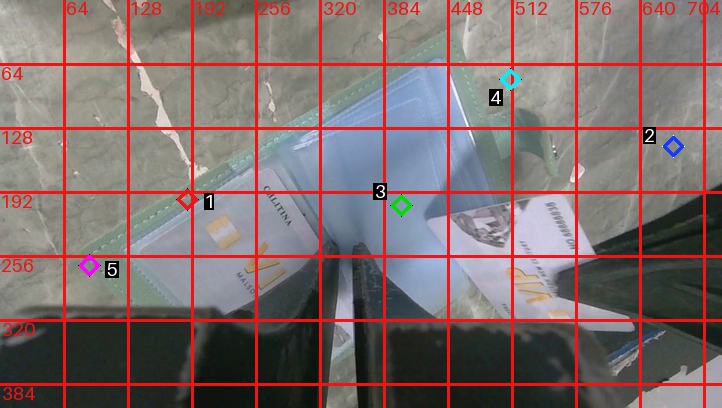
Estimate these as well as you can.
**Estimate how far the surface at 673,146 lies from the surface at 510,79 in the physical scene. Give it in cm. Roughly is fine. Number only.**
12

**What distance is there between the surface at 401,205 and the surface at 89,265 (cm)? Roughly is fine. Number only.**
12

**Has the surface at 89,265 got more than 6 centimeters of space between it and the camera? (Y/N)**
Y

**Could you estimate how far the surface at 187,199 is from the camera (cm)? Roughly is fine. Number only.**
13

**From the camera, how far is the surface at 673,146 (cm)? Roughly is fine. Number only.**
21

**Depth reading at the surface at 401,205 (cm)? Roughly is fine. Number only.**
16

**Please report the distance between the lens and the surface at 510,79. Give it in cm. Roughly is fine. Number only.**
16

